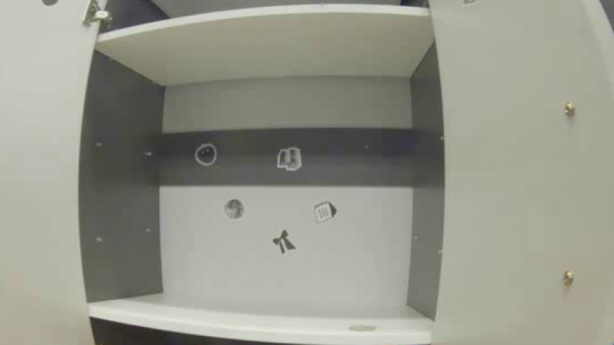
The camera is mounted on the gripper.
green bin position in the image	No green bin in this image.
the spot at pixel (78, 254) distance from viewpoint	41.8 cm.
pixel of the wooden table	No wooden table in this image.
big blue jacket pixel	Not visible.
can see the shelves	Yes.
